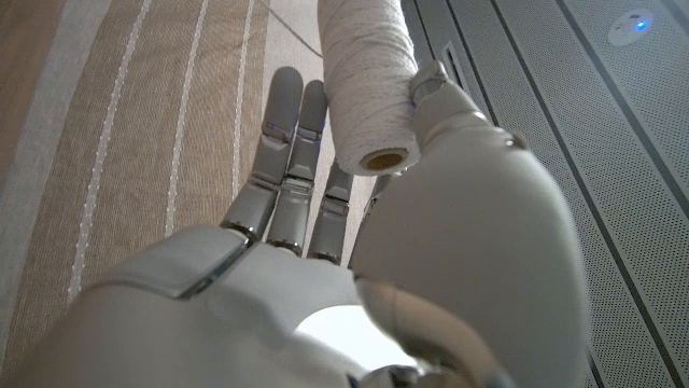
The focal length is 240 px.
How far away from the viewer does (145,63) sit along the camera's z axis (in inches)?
19.51

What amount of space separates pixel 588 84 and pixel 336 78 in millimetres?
1246

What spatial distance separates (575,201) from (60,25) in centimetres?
147.8

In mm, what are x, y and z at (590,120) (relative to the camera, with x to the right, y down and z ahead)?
(916, -269, 872)

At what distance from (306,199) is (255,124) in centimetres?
52.8

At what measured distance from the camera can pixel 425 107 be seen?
0.096 metres

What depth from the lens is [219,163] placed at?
0.500 m

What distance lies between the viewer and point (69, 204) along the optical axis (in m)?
0.364

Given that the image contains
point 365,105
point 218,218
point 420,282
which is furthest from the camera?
point 218,218

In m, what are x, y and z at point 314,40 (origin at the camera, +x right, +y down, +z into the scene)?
(-0.086, -0.505, 0.818)

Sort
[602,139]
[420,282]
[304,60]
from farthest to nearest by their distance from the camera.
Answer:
[602,139] → [304,60] → [420,282]

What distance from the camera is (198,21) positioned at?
0.594 m

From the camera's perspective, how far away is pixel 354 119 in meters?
0.111

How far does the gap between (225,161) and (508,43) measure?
4.331 ft

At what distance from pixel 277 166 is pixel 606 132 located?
123.0 cm

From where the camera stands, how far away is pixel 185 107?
0.508 metres

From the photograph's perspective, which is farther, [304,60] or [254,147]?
[304,60]

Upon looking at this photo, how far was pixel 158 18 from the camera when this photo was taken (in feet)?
1.786

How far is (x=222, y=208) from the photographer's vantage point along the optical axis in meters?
0.471

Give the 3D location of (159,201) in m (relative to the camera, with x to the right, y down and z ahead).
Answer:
(-0.320, 0.002, 0.423)

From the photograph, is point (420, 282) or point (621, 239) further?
point (621, 239)

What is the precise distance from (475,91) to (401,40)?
1.326 m
